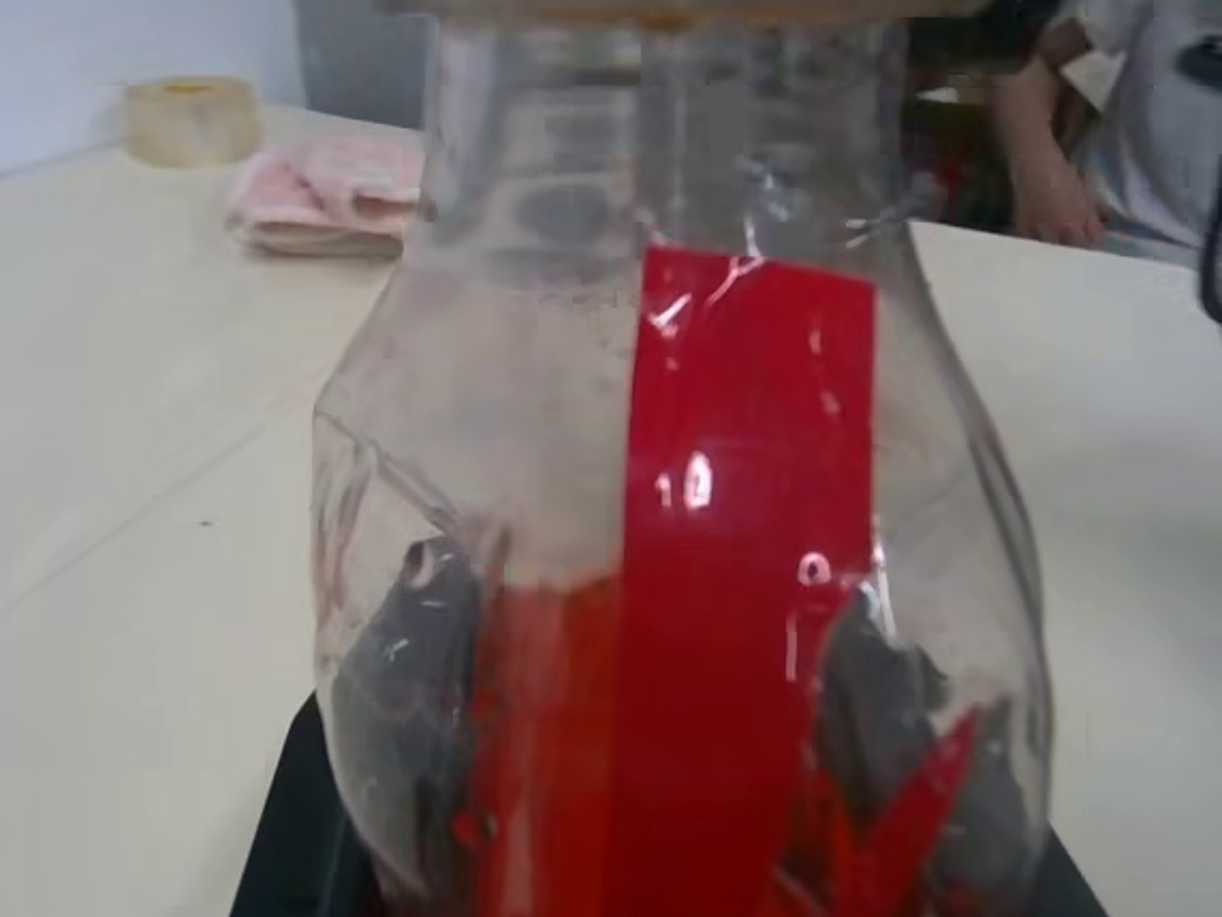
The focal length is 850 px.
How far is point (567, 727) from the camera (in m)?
0.068
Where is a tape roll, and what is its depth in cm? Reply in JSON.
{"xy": [184, 120], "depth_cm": 64.0}
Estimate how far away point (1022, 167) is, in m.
0.973
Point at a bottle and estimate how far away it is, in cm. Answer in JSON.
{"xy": [682, 691], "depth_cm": 6.9}
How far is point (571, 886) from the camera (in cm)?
6.5
